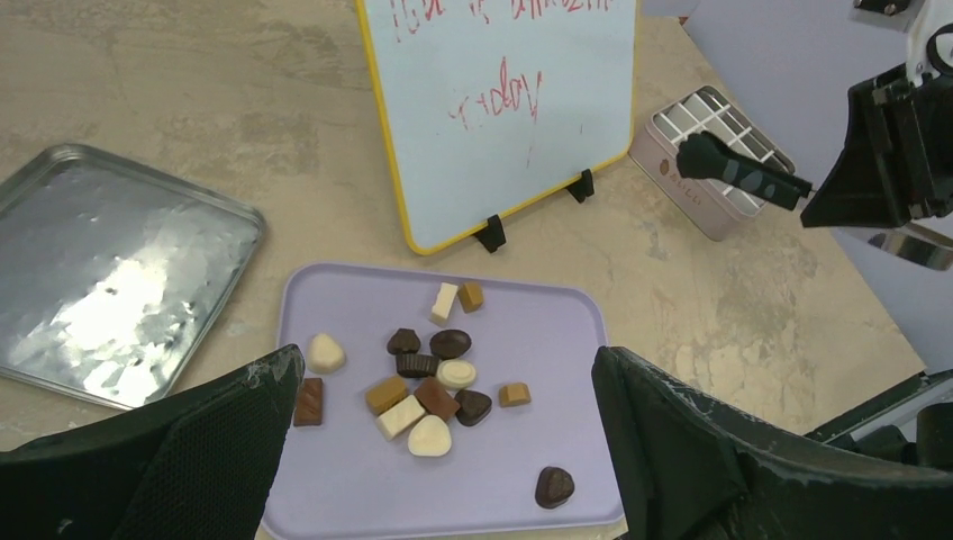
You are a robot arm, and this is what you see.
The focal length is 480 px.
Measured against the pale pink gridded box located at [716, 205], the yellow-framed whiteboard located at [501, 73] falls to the left in the image.
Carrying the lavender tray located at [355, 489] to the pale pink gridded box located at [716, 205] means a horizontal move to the right in the frame.
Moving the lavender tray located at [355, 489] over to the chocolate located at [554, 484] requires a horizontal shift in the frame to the right.
